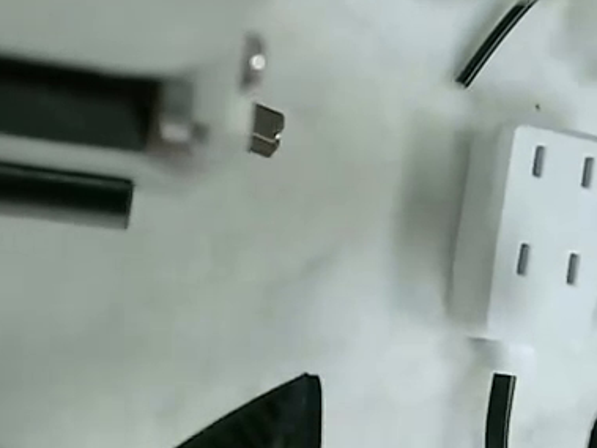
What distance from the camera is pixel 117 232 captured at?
151mm

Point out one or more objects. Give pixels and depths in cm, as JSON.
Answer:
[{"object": "outlet block", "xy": [528, 235], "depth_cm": 14.6}]

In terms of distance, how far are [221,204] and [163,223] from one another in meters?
0.013

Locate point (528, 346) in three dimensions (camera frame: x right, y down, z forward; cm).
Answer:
(5.5, 2.9, 16.7)

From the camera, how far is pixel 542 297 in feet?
0.483

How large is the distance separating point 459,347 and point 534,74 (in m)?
0.066

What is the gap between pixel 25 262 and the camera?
0.484ft

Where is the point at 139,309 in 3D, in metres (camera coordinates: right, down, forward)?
(-0.033, 0.018, 0.151)

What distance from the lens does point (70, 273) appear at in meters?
0.149

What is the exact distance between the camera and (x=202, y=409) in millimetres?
154

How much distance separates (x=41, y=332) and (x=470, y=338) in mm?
94

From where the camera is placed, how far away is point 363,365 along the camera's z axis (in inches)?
6.30

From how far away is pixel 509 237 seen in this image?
0.474ft

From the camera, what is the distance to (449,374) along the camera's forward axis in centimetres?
16.4
